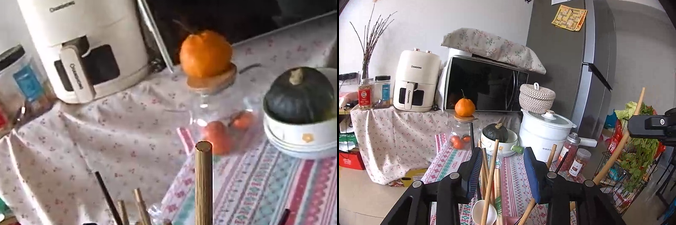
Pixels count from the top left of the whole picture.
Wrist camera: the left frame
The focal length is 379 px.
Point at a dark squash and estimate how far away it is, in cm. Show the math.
Pixel: (299, 97)
Opposite edges: (264, 96), (334, 96)
Apparent span = 334 - 264 = 70 px
Real span: about 10.8 cm
Depth = focal length * real span / apparent span = 379 * 10.8 / 70 = 58.5 cm
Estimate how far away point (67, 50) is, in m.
0.681
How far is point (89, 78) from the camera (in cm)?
71.8
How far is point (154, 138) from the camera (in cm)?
84.6
